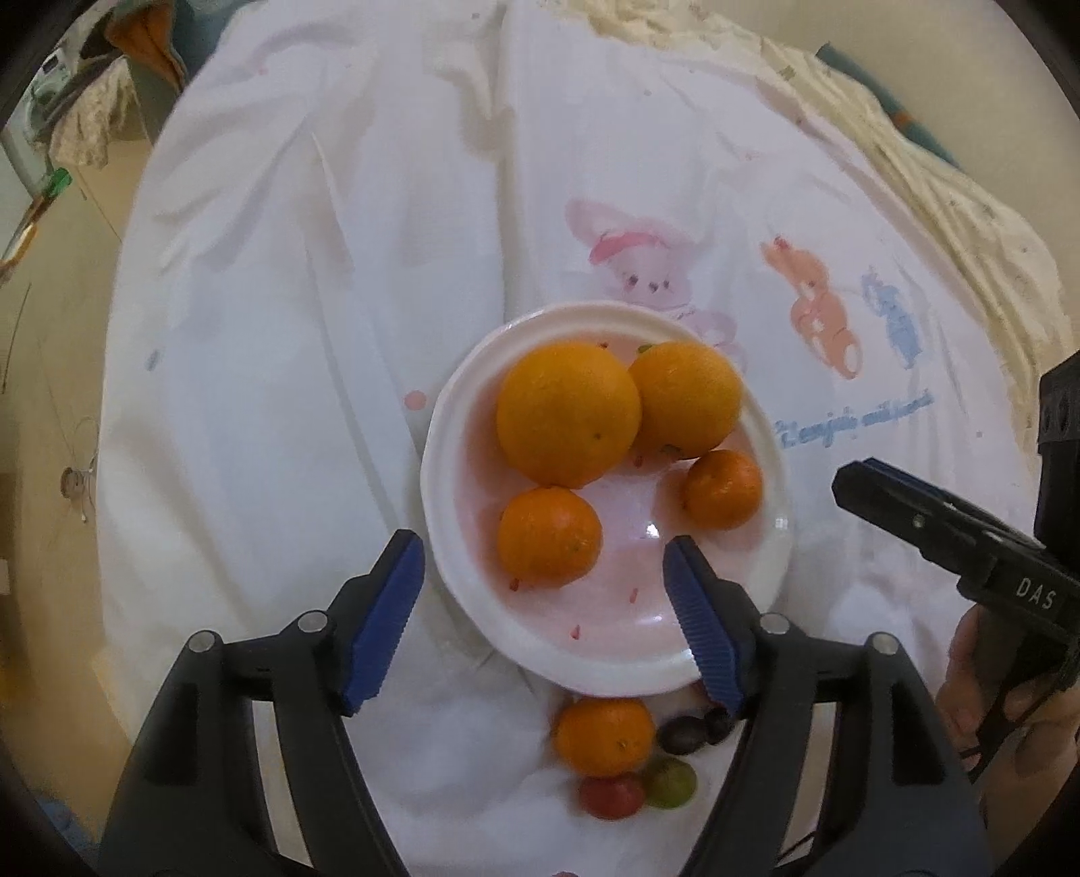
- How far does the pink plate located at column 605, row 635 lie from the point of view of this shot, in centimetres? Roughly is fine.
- About 18 cm
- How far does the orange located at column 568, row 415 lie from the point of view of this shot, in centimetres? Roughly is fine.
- About 16 cm
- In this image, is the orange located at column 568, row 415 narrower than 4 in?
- Yes
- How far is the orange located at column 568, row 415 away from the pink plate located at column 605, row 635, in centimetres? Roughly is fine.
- About 11 cm
